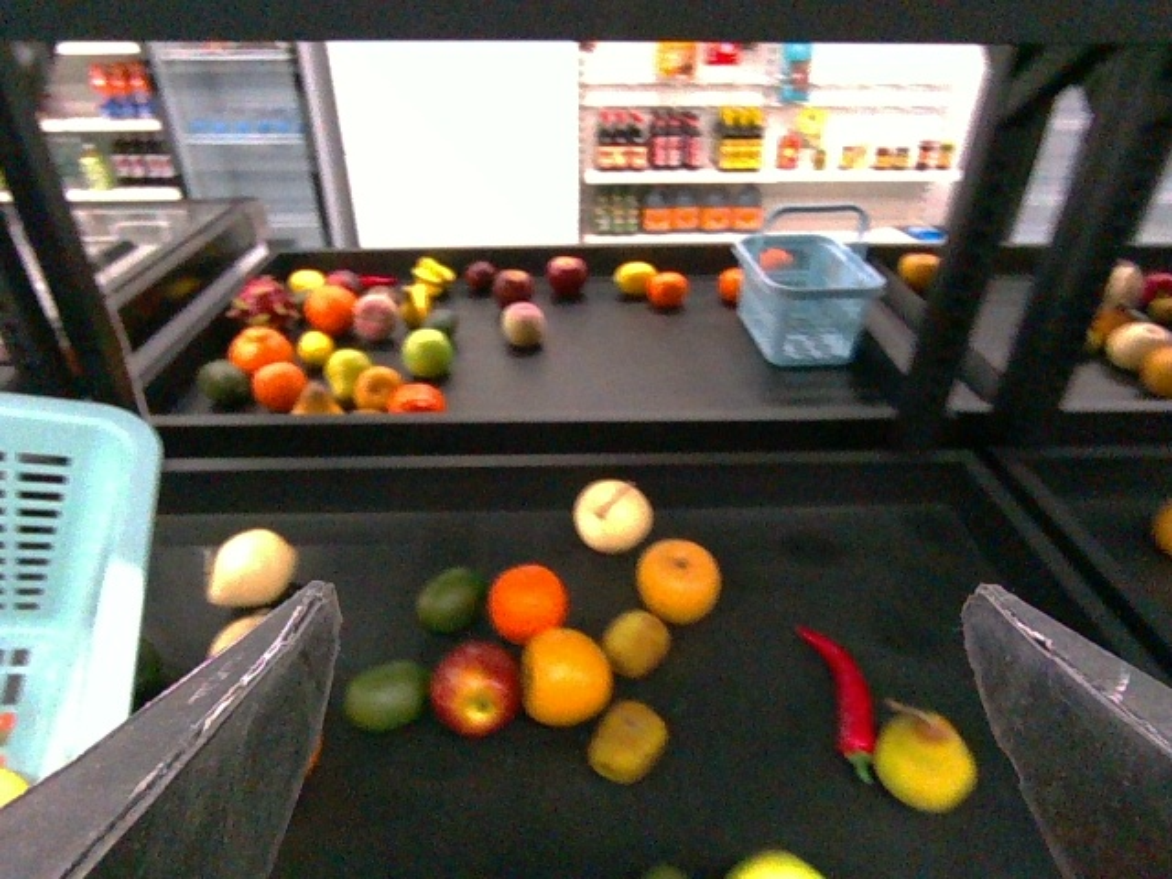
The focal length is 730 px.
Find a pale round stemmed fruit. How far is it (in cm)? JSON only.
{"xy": [614, 517], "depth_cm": 90.5}
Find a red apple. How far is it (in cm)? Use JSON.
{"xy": [475, 689], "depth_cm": 66.9}
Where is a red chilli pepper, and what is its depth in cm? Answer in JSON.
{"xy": [850, 700], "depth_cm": 70.6}
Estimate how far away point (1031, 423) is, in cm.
97.4
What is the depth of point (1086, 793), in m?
0.079
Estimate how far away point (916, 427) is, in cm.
100.3
